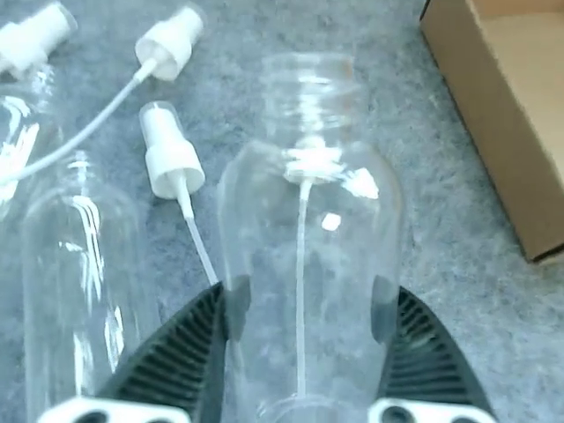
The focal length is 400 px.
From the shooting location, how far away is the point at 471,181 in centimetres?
19.2

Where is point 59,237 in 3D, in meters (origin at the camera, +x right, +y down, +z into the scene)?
(-0.098, 0.011, 0.167)

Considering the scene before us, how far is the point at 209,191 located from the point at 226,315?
0.260 ft

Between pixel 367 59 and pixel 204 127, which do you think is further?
pixel 367 59

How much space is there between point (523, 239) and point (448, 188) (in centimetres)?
3.8

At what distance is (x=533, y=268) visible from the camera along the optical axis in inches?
6.91

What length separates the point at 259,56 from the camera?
21.7 cm

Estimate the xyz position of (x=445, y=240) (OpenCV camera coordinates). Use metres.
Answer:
(0.069, 0.013, 0.179)

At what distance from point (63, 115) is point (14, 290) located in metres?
0.086

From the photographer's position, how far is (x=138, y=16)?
225mm

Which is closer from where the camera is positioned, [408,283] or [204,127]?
[408,283]

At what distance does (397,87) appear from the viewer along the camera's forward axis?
214 mm

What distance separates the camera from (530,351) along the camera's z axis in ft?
0.528

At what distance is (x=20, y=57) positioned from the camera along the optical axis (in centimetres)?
18.9

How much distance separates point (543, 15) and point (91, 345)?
0.297 m

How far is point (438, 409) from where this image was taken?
0.073 meters

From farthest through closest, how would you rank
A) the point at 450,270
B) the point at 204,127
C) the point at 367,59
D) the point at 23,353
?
the point at 367,59, the point at 204,127, the point at 450,270, the point at 23,353

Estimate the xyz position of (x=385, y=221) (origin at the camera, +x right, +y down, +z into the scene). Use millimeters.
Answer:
(40, 4, 170)

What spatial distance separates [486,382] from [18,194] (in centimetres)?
21.1

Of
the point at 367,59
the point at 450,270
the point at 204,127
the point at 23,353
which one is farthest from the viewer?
the point at 367,59

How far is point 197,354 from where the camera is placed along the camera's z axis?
0.095m

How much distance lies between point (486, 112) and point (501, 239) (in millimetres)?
59

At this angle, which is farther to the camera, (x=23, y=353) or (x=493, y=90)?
(x=493, y=90)
